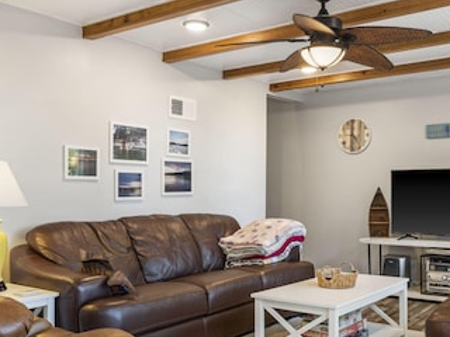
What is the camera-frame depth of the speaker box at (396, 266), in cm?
604.3
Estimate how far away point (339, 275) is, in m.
3.66
